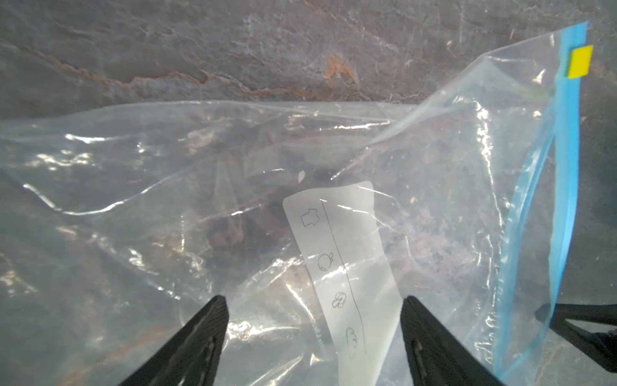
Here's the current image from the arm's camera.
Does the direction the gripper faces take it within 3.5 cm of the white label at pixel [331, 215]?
Yes
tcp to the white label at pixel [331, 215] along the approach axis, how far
4.8 cm
